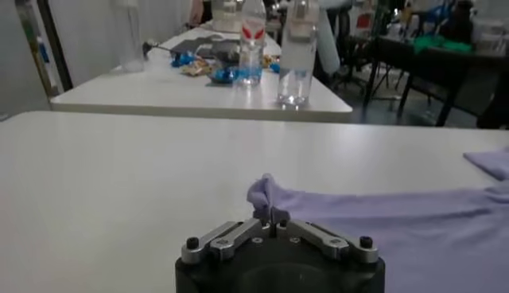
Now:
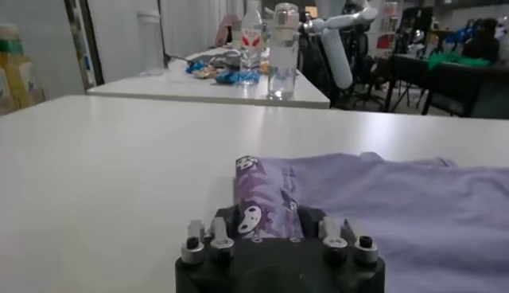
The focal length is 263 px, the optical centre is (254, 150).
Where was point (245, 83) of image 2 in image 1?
[245, 83]
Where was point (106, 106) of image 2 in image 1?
[81, 129]
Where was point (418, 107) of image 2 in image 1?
[397, 88]
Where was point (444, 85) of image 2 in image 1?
[430, 70]
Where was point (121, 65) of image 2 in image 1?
[86, 48]
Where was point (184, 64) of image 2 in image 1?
[166, 53]
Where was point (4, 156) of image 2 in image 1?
out of view
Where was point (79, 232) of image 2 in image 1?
out of view
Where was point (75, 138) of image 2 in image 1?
[42, 200]
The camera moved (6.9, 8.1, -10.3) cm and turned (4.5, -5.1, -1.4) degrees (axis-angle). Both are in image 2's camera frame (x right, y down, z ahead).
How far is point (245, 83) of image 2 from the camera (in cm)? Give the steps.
Same point in image 1: (245, 83)
Lens distortion: small
Corrected for the turn = (245, 83) rotated by (-4.5, 5.1, 1.4) degrees = (270, 105)
Disparity in x = 270 - 245 = 25 px
Pixels from centre = 270 - 254 = 16 px
Depth = (focal length · move right - pixels from centre · move ahead) / disparity = (263 · 6.9 - 16 · (-10.3)) / 25 = (1814.7 - (-164.8)) / 25 = 1979.5 / 25 = 79.2 cm
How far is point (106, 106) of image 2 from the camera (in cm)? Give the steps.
Same point in image 1: (81, 129)
Lens distortion: small
Corrected for the turn = (81, 129) rotated by (-4.5, 5.1, 1.4) degrees = (114, 147)
Disparity in y = 147 - 106 = 41 px
Pixels from centre = 147 - 150 = -3 px
Depth = (focal length · move down - pixels from centre · move ahead) / disparity = (263 · 8.1 - (-3) · (-10.3)) / 41 = (2130.3 - 30.9) / 41 = 2099.4 / 41 = 51.2 cm
